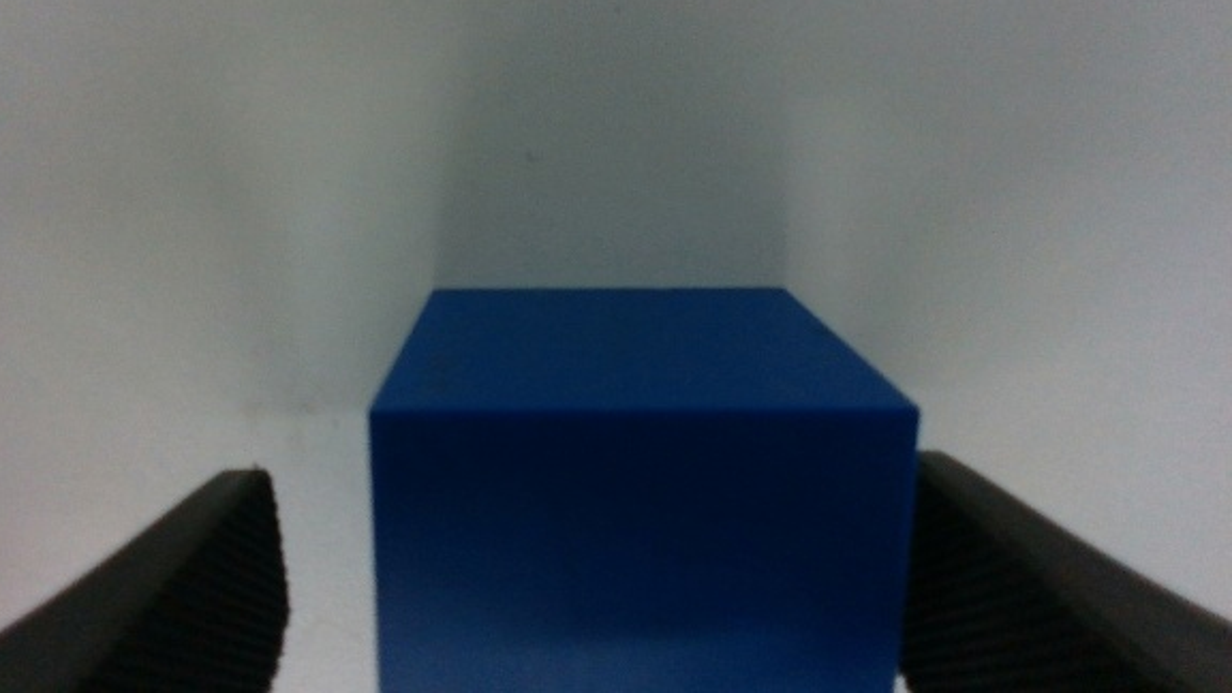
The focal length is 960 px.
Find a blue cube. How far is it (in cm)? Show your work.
Location: (642, 482)
Edge pixels: (373, 490), (914, 490)
Span in the image = 914 - 373 = 541 px
True span: about 5.7 cm
Depth = focal length * true span / span in the image = 960 * 5.7 / 541 = 10.1 cm
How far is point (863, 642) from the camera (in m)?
0.105
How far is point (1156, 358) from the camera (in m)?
0.139
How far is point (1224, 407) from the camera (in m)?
0.141
